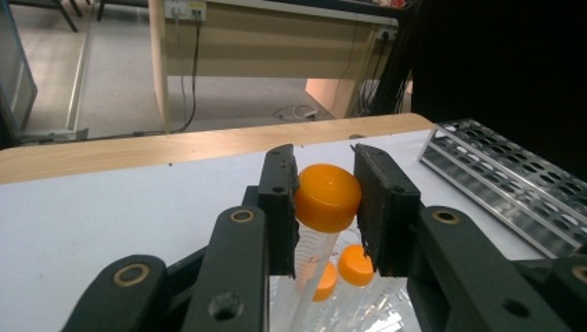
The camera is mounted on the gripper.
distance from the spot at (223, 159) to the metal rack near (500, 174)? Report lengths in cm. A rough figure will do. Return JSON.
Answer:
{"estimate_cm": 40}
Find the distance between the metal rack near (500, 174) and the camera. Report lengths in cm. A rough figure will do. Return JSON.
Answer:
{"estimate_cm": 43}
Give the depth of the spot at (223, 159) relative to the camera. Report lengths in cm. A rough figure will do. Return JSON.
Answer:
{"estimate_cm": 42}
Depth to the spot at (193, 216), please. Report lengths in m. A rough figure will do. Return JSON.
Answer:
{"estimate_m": 0.33}
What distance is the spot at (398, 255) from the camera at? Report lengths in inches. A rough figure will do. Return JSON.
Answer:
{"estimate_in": 3}
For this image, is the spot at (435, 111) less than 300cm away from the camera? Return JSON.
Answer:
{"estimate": true}
